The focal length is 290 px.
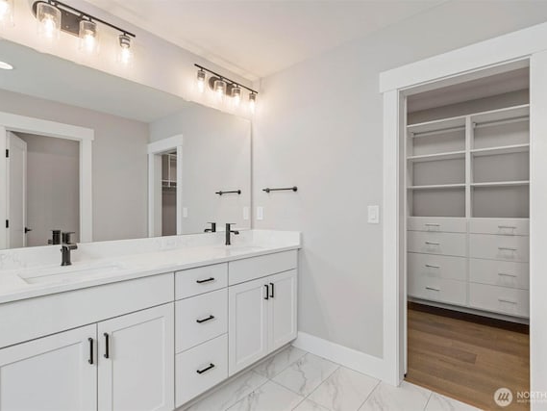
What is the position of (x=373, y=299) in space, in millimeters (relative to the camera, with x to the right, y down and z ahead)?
(695, 654, 2037)

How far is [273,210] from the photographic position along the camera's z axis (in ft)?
8.50

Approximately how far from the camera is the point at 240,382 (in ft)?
6.40

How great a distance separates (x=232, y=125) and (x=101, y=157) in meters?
1.12

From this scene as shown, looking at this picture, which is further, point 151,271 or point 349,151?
point 349,151

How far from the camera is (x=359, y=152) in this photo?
6.87 ft

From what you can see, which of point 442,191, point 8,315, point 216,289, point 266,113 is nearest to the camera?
point 8,315

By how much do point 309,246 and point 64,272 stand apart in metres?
1.61

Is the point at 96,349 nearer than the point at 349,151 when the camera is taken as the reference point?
Yes

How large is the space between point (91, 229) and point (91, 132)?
586 millimetres

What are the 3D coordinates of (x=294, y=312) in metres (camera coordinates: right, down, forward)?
(0.17, 0.87, 2.38)

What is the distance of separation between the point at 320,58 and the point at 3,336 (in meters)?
2.43

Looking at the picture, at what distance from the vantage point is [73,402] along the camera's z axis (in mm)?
1214

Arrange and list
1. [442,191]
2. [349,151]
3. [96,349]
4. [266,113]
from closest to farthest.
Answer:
1. [96,349]
2. [349,151]
3. [266,113]
4. [442,191]

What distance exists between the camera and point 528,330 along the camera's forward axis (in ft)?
9.09

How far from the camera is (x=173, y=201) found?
2189 mm

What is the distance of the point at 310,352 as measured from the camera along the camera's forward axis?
2.35m

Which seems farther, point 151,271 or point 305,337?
point 305,337

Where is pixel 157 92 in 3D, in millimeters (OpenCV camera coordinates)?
(-801, -775, 2032)

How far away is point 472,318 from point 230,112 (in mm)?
3199

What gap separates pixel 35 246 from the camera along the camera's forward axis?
155 cm

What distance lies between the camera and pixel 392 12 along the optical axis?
181 cm

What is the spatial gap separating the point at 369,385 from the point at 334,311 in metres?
0.52
